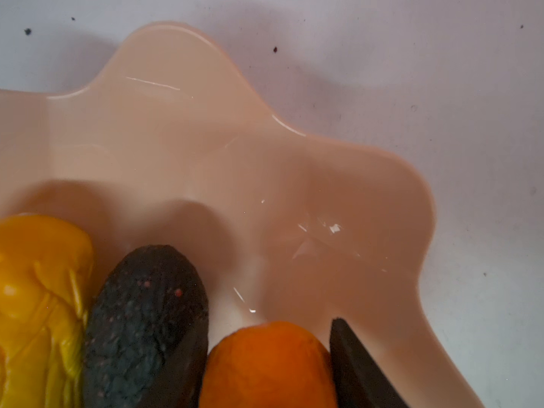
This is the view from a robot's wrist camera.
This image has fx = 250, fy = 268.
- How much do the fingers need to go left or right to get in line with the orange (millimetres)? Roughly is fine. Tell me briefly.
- Probably 2 mm to the right.
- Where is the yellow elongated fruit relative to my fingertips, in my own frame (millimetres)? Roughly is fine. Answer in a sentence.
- That's 86 mm to the left, 9 mm up and 0 mm back.
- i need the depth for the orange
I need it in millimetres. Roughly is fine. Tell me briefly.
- Roughly 74 mm.
